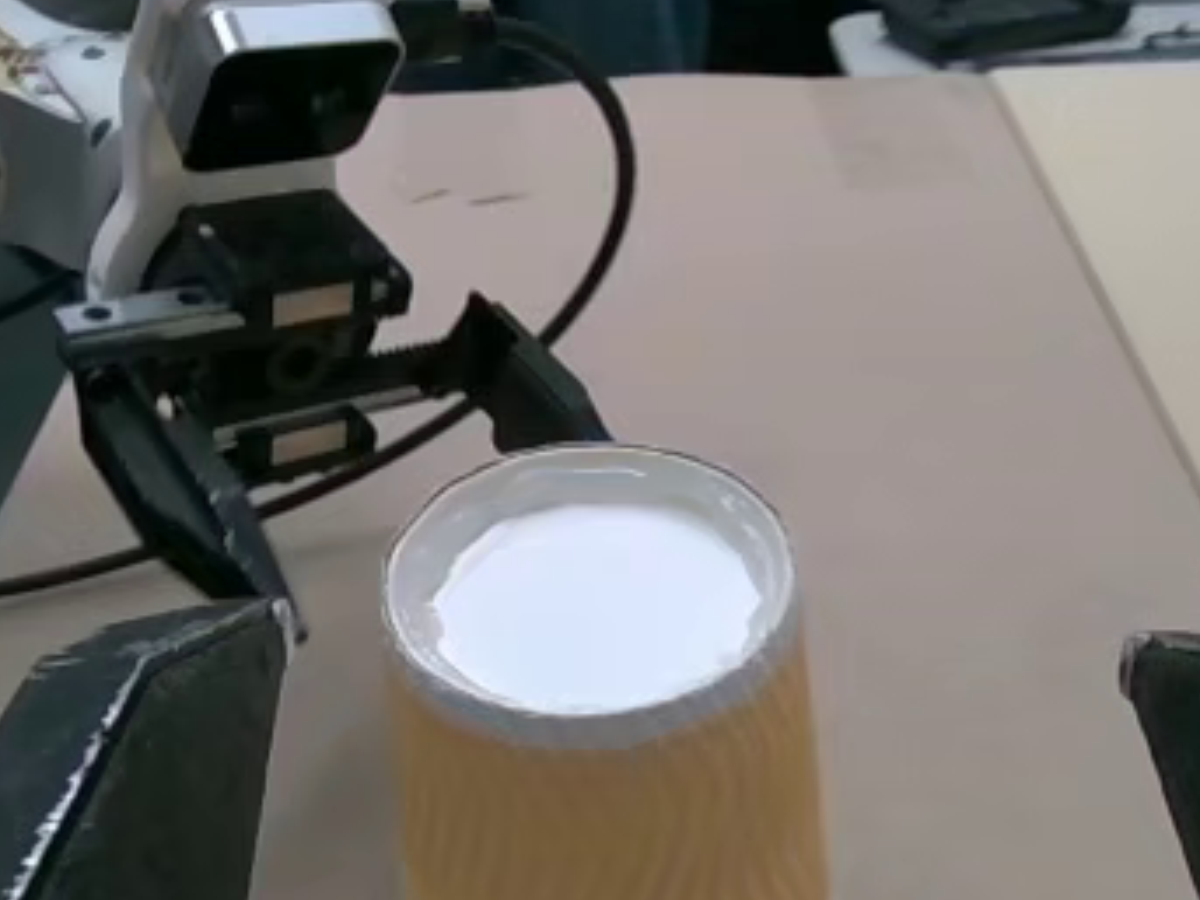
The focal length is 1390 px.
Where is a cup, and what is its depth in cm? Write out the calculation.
Location: (617, 870)
Opposite edges: (403, 814), (815, 790)
Size in the image = √((815 − 403)² + (814 − 790)²) = 413 px
Actual size ≈ 6.7 cm
Depth = focal length × actual size / size in the image = 1390 × 6.7 / 413 = 22.5 cm
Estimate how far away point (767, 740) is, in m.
0.213
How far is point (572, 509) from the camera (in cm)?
23.3
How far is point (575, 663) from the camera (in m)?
0.205
